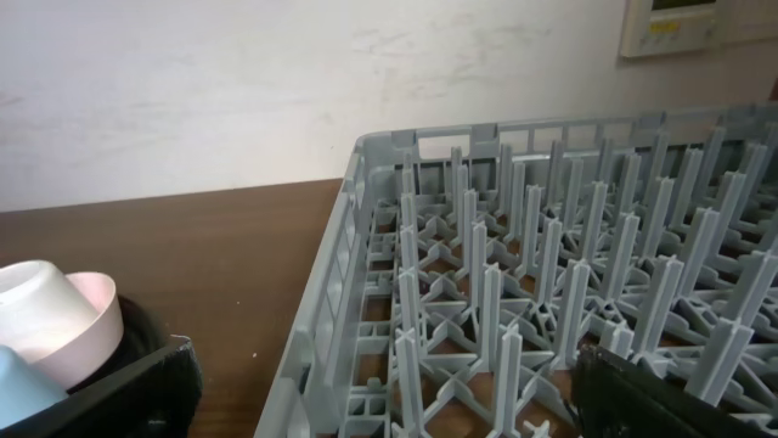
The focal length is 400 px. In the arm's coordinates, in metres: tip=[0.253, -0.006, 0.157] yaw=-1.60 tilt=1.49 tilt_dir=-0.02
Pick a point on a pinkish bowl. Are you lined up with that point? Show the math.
Pinkish bowl: at (68, 365)
Where the gripper would land, going straight down: below the picture
Gap right in the picture ≈ -0.251 m
Gap up in the picture ≈ 0.131 m
Picture right, in the arm's axes = (cos(yaw), sin(yaw)) = (cos(-1.60), sin(-1.60)) = (-0.029, -1.000)
Picture up, in the arm's axes = (-sin(yaw), cos(yaw)) = (1.000, -0.029)
Move = gap right × picture right + gap up × picture up = -0.251 × (-0.029, -1.000) + 0.131 × (1.000, -0.029) = (0.138, 0.247) m
Target = tip + move = (0.253, -0.006) + (0.138, 0.247) = (0.391, 0.241) m
Length of the move = √(0.138² + 0.247²) = 0.283 m
Lined up (within 0.02 m)? 0.283 ≥ 0.02, so no
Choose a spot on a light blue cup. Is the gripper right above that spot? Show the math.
Light blue cup: at (30, 393)
Where the gripper would land, going straight down: below the picture
Gap right in the picture ≈ -0.222 m
Gap up in the picture ≈ 0.084 m
Picture right, in the arm's axes = (cos(yaw), sin(yaw)) = (cos(-1.60), sin(-1.60)) = (-0.029, -1.000)
Picture up, in the arm's axes = (-sin(yaw), cos(yaw)) = (1.000, -0.029)
Move = gap right × picture right + gap up × picture up = -0.222 × (-0.029, -1.000) + 0.084 × (1.000, -0.029) = (0.090, 0.220) m
Target = tip + move = (0.253, -0.006) + (0.090, 0.220) = (0.343, 0.214) m
Length of the move = √(0.090² + 0.220²) = 0.238 m
Lined up (within 0.02 m)? 0.238 ≥ 0.02, so no
